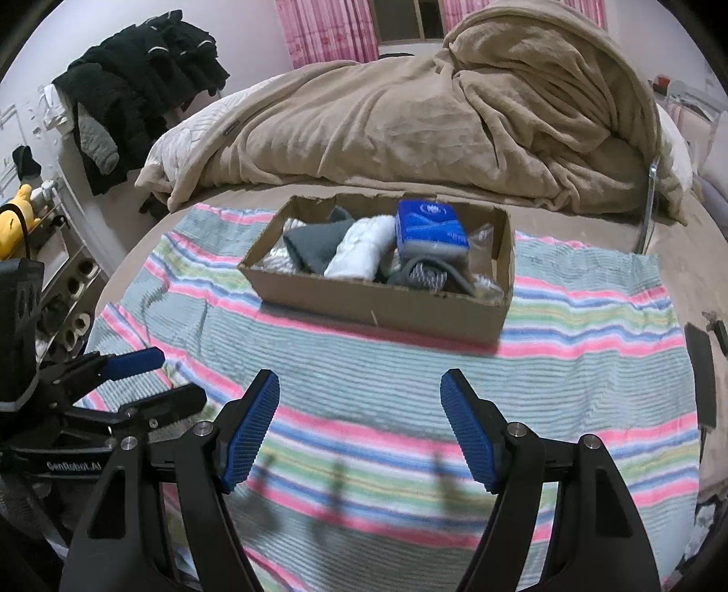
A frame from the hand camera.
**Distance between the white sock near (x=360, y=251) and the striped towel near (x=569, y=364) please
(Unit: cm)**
21.2 centimeters

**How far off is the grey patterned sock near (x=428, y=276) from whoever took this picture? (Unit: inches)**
7.6 inches

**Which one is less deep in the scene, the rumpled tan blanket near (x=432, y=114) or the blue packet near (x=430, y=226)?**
the blue packet

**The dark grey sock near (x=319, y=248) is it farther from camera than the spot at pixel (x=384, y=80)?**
no

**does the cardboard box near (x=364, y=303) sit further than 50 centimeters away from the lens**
no

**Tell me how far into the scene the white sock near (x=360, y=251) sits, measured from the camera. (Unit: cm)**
22.8 centimeters

